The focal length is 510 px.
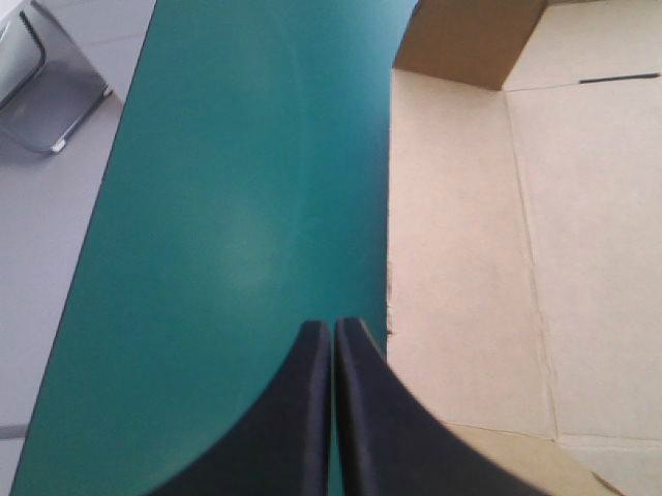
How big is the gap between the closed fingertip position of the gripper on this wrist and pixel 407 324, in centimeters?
22.8

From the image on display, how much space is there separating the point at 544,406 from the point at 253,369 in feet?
0.600

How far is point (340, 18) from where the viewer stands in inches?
21.36

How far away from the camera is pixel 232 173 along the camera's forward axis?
453 millimetres

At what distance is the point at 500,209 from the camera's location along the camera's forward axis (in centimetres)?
37.5

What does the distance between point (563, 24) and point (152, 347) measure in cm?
44.1

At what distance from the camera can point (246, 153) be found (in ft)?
1.516

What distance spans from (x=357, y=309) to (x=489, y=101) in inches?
8.41

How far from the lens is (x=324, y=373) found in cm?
9.2

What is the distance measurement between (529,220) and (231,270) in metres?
0.223

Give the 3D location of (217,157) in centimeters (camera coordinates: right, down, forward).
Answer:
(-10.0, -6.0, 46.7)

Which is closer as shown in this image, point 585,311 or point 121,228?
point 585,311

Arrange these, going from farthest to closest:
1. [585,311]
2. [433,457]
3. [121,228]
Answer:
[121,228]
[585,311]
[433,457]

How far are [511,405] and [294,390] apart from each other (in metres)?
0.258

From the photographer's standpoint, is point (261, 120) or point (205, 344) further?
point (261, 120)

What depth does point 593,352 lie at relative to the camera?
0.308m

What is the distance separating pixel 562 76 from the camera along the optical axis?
431mm

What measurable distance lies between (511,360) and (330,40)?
359 millimetres

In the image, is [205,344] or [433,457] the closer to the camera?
[433,457]

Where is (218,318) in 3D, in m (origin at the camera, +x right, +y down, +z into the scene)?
(-0.079, 0.071, 0.377)

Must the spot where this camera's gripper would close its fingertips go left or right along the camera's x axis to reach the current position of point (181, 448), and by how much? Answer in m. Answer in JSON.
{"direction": "left", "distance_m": 0.095}

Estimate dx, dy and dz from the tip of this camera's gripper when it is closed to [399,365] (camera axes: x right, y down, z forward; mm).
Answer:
(45, 59, 205)

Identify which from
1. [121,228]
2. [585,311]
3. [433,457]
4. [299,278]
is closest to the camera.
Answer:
[433,457]

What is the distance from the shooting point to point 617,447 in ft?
0.919

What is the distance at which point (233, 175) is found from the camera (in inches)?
17.77

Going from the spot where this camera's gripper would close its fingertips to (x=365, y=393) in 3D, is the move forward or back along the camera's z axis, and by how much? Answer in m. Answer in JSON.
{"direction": "back", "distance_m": 0.036}

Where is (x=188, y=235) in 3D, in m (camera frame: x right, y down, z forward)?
(-0.115, 0.010, 0.425)
